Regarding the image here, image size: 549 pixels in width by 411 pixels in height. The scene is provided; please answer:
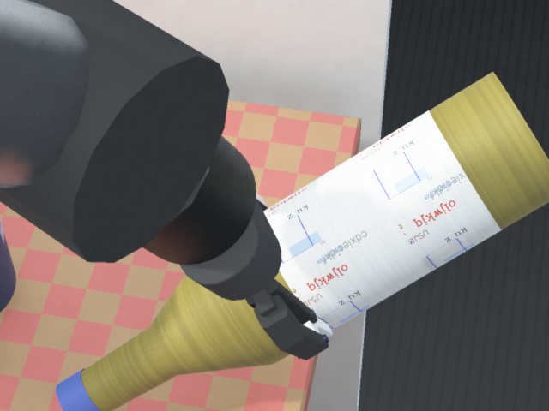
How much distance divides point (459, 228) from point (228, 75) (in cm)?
31.0

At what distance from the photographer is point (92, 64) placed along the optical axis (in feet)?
1.59

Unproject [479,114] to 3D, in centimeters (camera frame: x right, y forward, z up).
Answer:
(10.6, 72.9, 4.8)

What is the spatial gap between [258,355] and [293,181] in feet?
0.64

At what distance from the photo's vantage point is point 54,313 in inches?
34.18

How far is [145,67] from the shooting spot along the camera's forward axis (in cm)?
48.5

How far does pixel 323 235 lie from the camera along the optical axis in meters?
0.74

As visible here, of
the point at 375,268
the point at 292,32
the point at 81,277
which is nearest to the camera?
the point at 375,268

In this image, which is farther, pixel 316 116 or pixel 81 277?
pixel 316 116

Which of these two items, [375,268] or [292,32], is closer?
[375,268]

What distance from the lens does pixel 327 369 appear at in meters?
1.31

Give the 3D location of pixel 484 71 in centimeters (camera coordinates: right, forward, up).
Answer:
(32.0, 214.2, 20.5)

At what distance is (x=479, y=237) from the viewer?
0.75m

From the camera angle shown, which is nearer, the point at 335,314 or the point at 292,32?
the point at 335,314

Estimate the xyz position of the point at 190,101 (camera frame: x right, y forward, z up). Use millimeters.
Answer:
(-31, 513, 38)

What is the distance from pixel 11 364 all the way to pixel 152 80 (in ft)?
1.34

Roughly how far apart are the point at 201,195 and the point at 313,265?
163mm

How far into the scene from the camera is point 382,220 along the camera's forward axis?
0.73 meters

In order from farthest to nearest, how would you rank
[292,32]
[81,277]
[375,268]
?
[292,32]
[81,277]
[375,268]

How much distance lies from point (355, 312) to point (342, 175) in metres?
0.08

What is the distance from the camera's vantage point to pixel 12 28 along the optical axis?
440 millimetres

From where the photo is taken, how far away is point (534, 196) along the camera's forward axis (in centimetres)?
73.6

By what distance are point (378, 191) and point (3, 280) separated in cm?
25.1
